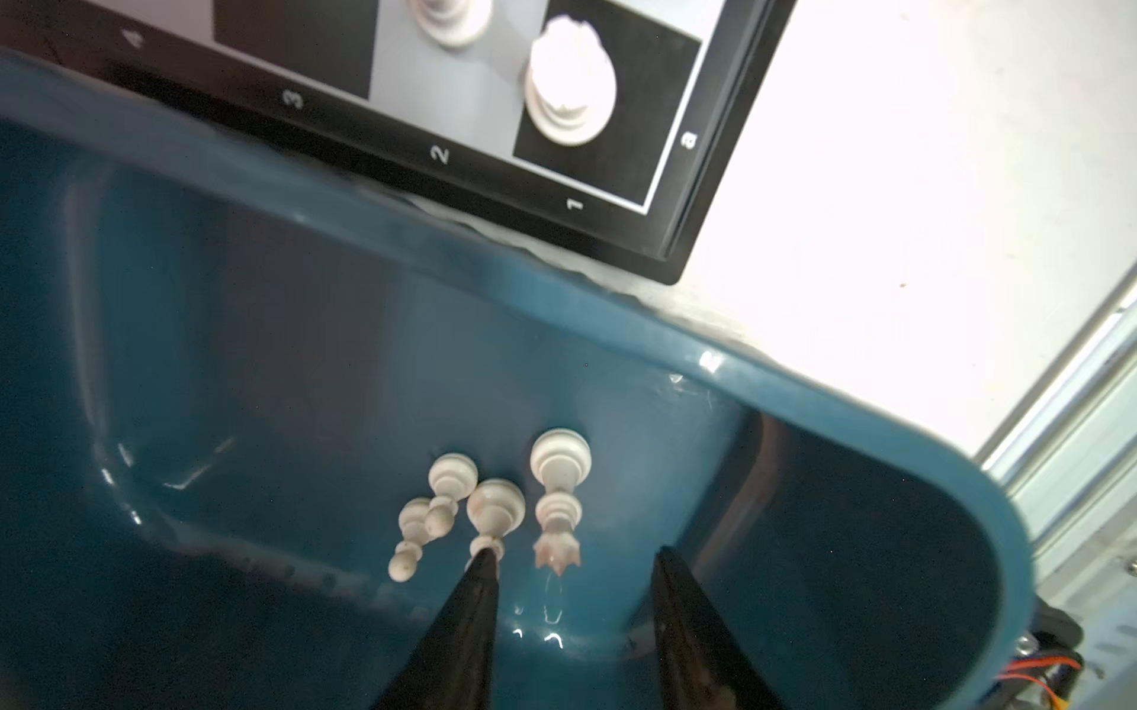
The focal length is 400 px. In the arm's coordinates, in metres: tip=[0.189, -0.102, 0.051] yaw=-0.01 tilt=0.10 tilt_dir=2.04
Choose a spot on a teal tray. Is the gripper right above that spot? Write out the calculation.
Teal tray: pixel (676, 344)
Going straight down, the gripper lands at: (568, 558)
Error right in the picture ≈ 0.015 m
Error up in the picture ≈ 0.063 m
Picture right, in the arm's axes = (cos(yaw), sin(yaw)) = (cos(-0.01), sin(-0.01)) = (1.000, -0.010)
Picture up, in the arm's axes = (-sin(yaw), cos(yaw)) = (0.010, 1.000)
Move = error right × picture right + error up × picture up = 0.015 × (1.000, -0.010) + 0.063 × (0.010, 1.000) = (0.016, 0.063) m
Target = tip + move = (0.189, -0.102) + (0.016, 0.063) = (0.205, -0.039) m
Distance to move = √(0.016² + 0.063²) = 0.065 m
Lined up (within 0.02 m)? 0.065 ≥ 0.02, so no
